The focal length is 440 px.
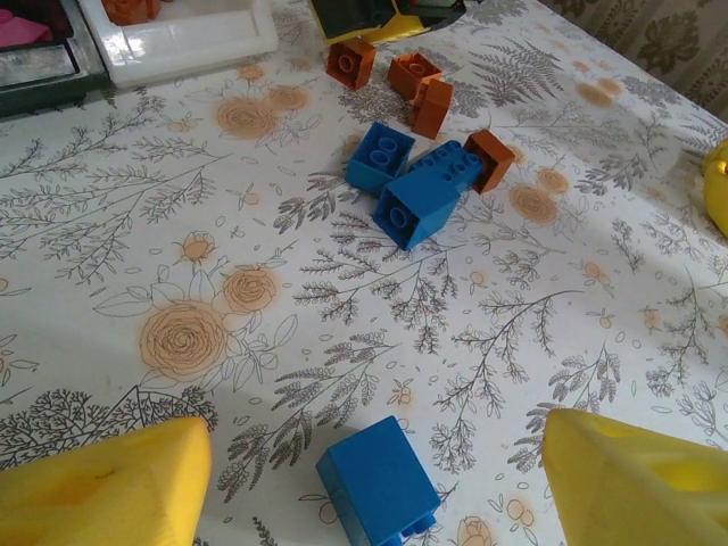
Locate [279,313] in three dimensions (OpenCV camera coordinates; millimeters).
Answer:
(-47, 21, 233)

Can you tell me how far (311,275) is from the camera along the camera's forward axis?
25.1cm

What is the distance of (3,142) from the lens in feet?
0.82

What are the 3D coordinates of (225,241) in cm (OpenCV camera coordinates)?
(-8.0, -1.8, 25.0)

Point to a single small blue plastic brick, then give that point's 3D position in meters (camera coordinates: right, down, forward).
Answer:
(378,481), at (0.004, 0.079, 0.167)

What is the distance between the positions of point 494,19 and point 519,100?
0.529 ft

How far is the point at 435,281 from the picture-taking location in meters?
0.27

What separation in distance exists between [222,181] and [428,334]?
156 millimetres

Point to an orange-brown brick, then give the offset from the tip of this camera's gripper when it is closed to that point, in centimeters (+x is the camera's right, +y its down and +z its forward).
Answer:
(491, 159), offset (8.5, -11.4, 21.5)

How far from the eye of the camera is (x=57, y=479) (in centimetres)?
7.1

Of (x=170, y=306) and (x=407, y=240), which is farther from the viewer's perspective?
(x=407, y=240)

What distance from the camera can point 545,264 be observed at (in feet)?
0.99

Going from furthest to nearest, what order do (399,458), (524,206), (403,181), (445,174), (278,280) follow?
(524,206) > (445,174) > (403,181) > (278,280) > (399,458)

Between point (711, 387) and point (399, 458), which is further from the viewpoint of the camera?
point (711, 387)

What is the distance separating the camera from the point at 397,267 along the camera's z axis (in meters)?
0.27

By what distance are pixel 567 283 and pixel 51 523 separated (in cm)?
29.7

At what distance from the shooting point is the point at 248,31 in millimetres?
311

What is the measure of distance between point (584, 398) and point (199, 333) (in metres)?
0.21

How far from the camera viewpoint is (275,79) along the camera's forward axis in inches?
13.66
